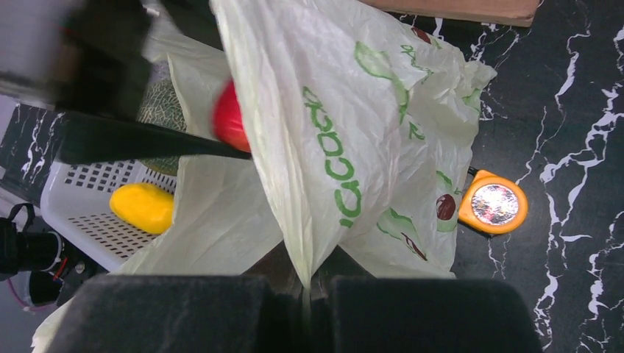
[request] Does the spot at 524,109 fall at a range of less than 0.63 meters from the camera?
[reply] yes
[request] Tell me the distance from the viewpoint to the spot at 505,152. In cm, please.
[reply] 33.1 centimeters
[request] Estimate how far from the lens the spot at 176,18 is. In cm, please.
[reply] 17.4 centimeters
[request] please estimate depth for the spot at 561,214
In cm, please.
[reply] 30.4 centimeters
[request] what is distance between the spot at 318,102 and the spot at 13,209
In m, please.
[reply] 0.723 meters
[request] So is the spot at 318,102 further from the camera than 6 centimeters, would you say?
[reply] yes
